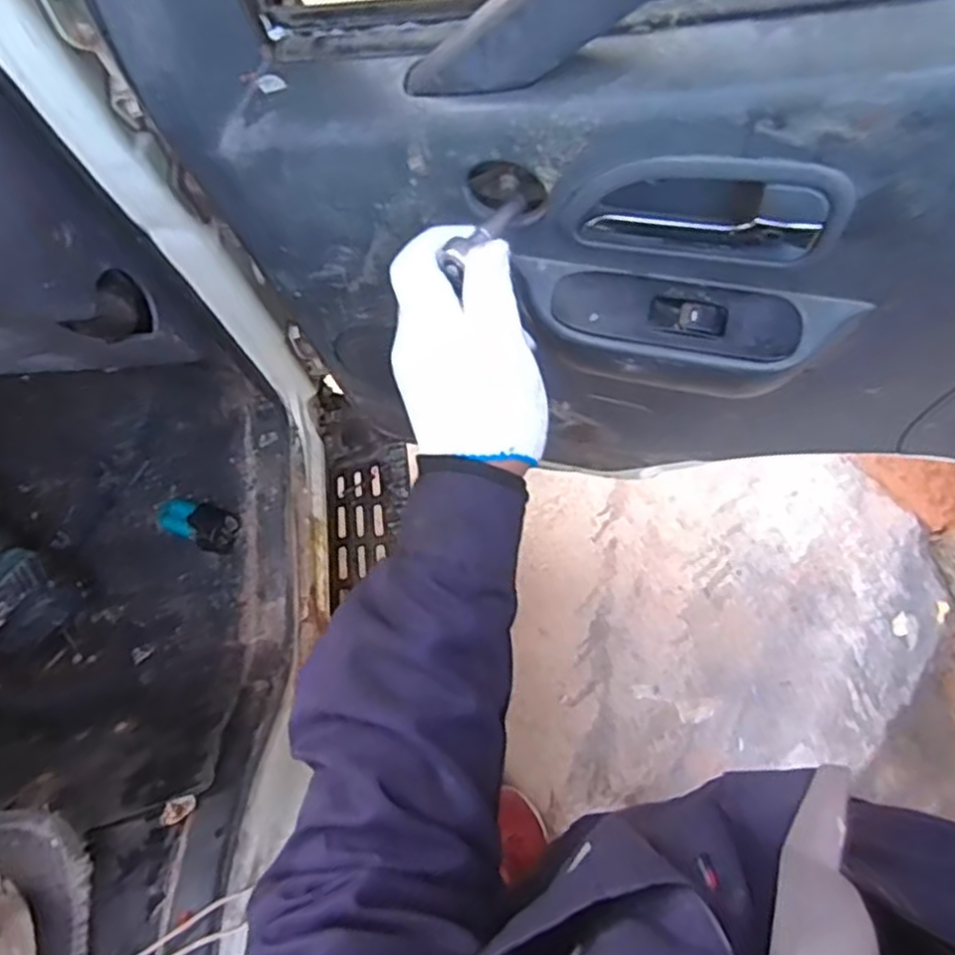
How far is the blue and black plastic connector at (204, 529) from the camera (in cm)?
88.9
